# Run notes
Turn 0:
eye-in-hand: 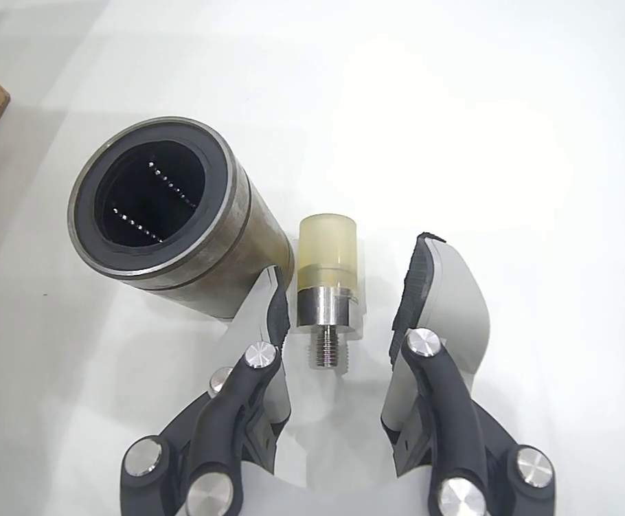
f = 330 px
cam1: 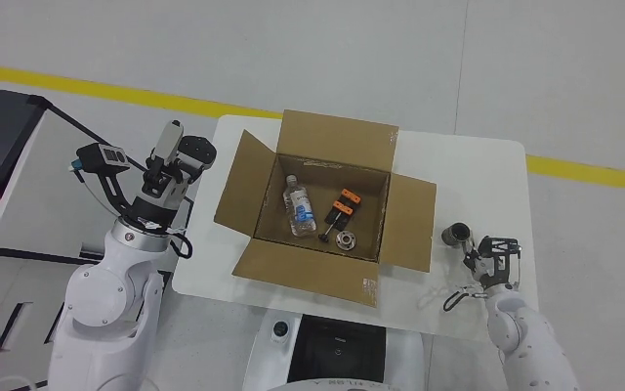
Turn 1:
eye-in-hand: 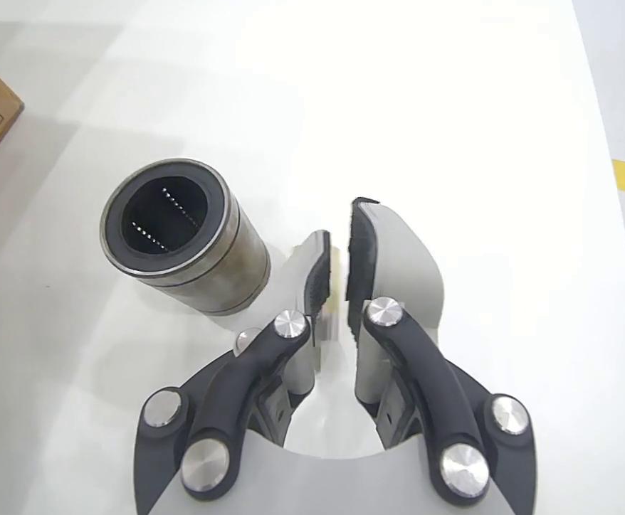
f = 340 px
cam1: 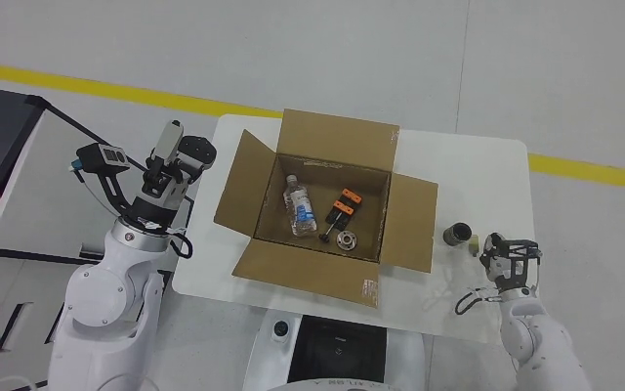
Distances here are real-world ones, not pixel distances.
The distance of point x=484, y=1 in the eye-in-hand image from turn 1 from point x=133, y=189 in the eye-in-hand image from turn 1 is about 0.312 meters.
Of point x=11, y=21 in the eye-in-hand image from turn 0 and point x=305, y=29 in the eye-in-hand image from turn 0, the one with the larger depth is point x=11, y=21 in the eye-in-hand image from turn 0.
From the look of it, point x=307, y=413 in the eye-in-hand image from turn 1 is 0.175 meters from the camera.
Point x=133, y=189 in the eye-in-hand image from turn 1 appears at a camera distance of 0.144 meters.
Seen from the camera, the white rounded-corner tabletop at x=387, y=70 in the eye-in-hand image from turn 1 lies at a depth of 0.239 meters.
